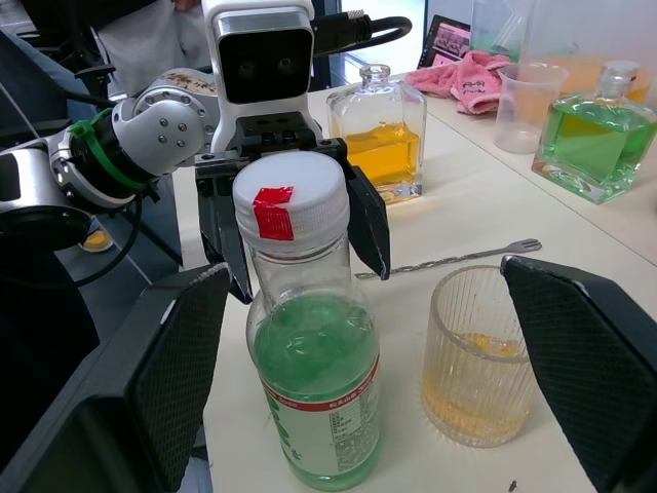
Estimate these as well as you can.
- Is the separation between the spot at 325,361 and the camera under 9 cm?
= No
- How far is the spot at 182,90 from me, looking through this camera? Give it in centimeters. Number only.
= 27.0
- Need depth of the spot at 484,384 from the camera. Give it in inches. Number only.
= 7.9
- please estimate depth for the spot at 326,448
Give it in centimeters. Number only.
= 19.5
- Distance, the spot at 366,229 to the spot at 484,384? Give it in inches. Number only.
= 3.9
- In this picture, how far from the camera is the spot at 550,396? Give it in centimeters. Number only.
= 8.3
